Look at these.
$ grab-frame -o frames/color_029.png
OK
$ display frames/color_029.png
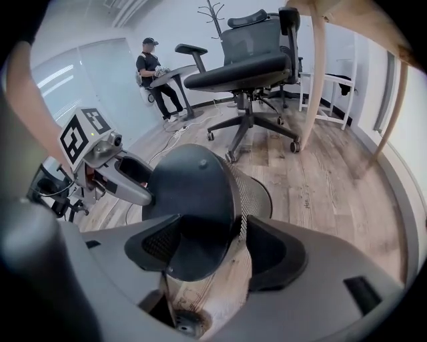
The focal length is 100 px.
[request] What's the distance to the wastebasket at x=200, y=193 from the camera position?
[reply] Around 10.8 centimeters
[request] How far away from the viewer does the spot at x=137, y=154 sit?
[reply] Around 112.6 centimeters
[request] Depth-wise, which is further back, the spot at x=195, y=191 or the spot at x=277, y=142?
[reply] The spot at x=277, y=142
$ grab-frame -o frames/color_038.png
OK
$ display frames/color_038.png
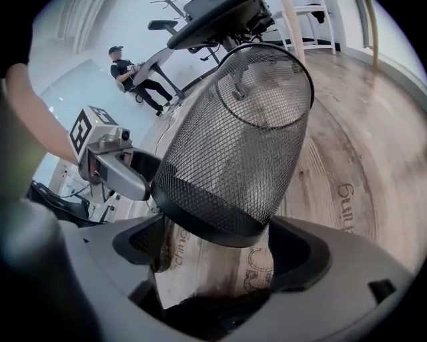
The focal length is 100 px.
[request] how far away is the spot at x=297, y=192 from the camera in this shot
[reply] Around 17.5 centimeters
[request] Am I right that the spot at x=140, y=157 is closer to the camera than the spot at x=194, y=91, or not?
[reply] Yes
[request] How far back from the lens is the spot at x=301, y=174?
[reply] Around 18.5 centimeters
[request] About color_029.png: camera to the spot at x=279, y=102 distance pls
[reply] Around 121.6 centimeters
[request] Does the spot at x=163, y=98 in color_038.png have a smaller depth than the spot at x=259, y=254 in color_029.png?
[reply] No
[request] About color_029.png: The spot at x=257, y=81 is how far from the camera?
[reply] Around 31.2 centimeters
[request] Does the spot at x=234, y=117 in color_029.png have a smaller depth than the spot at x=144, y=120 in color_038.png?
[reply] Yes
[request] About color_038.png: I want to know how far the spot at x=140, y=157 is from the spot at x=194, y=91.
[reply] Around 155.5 centimeters
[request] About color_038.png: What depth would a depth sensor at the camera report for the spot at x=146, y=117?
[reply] Around 192.2 centimeters
